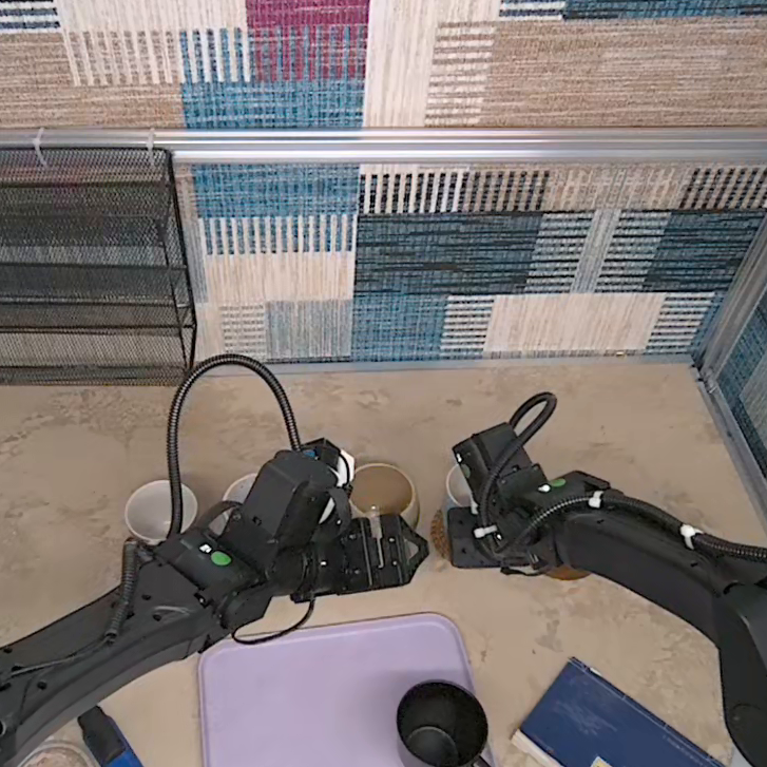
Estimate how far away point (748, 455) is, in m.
1.170
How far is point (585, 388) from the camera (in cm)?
120.3
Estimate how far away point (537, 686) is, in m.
0.914
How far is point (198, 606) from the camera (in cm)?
56.8
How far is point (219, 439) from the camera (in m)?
1.143
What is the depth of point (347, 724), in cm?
86.8
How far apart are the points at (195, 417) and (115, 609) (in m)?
0.649
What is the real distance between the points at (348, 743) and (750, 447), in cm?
76.0
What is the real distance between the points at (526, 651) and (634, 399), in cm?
46.5
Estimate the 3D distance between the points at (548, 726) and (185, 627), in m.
0.498
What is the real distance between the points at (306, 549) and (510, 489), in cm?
20.7
